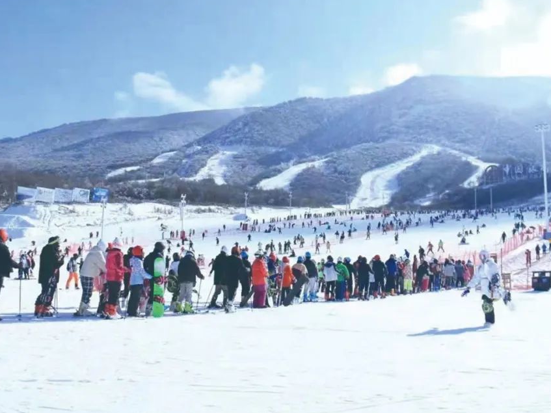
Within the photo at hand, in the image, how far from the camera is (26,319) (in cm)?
931

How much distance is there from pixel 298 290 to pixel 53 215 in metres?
62.9

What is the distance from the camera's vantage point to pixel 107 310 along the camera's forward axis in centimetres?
938

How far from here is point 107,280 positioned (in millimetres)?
9351

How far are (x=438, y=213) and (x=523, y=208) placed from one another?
48.5 feet

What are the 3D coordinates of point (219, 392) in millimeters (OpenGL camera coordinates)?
(-478, -1585, -4979)

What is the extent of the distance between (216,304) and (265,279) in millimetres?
1342

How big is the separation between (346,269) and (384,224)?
132ft

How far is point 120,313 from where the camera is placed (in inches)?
398

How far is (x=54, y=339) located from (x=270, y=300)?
815 centimetres

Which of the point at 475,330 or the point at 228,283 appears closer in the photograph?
the point at 475,330

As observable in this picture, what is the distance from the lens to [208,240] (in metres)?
48.4

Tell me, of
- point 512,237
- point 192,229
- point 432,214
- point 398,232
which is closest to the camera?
point 512,237

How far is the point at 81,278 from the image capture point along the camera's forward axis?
9.56 metres

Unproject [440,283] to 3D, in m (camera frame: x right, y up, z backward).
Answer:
(5.86, -2.76, -21.08)

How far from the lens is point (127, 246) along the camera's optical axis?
44.7 m

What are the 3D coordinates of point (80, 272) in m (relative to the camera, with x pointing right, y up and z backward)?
(-3.24, -1.10, -9.63)

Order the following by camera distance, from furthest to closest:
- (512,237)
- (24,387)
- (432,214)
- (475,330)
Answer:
1. (432,214)
2. (512,237)
3. (475,330)
4. (24,387)

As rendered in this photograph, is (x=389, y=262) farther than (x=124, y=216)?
No

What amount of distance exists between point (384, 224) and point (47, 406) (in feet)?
168

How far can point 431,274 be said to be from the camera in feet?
65.7

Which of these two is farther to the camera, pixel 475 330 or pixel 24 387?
pixel 475 330

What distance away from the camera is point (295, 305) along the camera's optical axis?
508 inches
